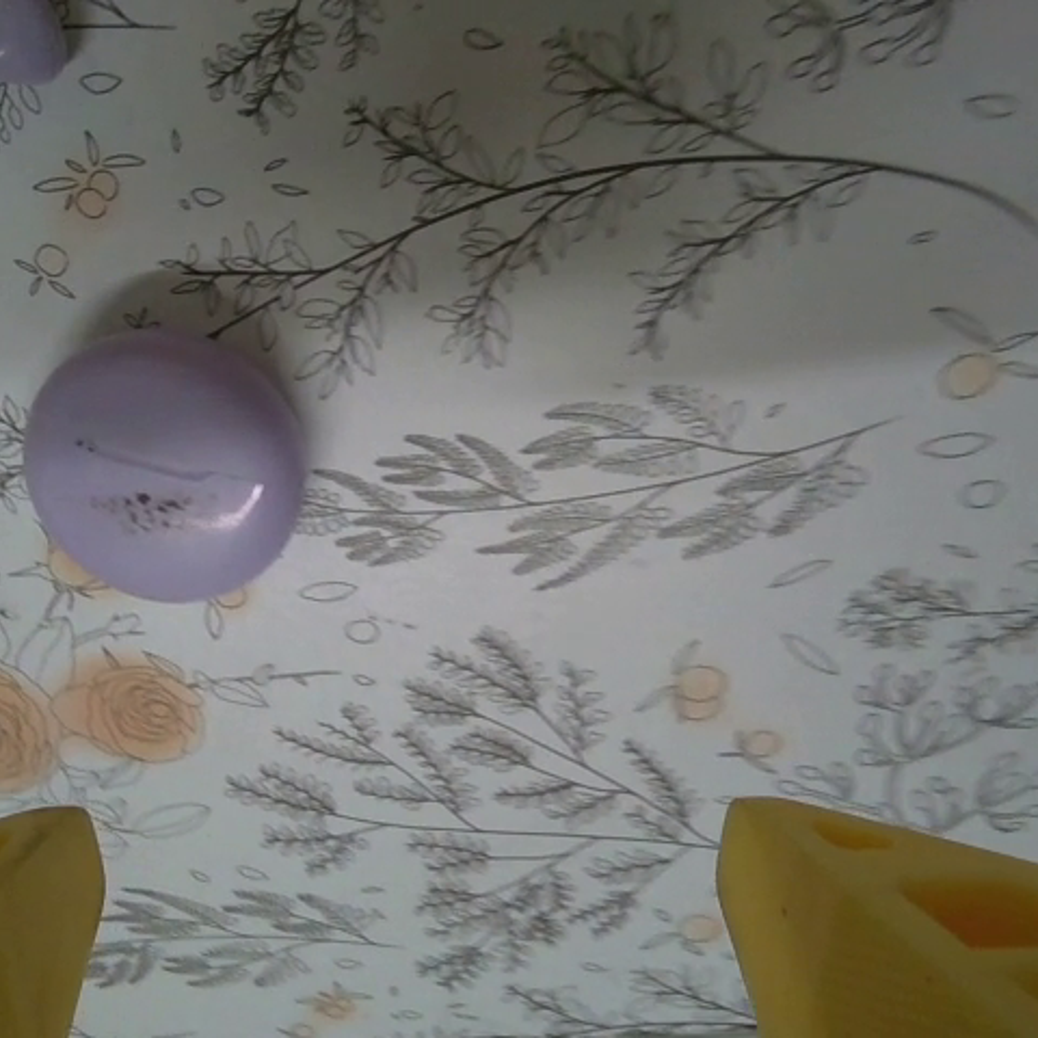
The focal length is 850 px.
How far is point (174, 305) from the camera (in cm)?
14.9
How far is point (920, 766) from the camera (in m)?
0.174
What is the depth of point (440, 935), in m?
0.206
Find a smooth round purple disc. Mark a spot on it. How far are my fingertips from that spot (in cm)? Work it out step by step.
Where the fingertips would meet: pixel (410, 840), depth ≈ 9.3 cm
Smooth round purple disc: pixel (165, 468), depth ≈ 13.8 cm
Forward = object depth - fingertip depth = 13.8 - 9.3 = 4.5 cm
Right of the fingertips ≈ -4.0 cm
Down from the fingertips ≈ -4.4 cm
Distance = sqrt(forward^2 + right^2 + down^2) = sqrt(4.5^2 + (-4.0)^2 + (-4.4)^2) = 7.5 cm
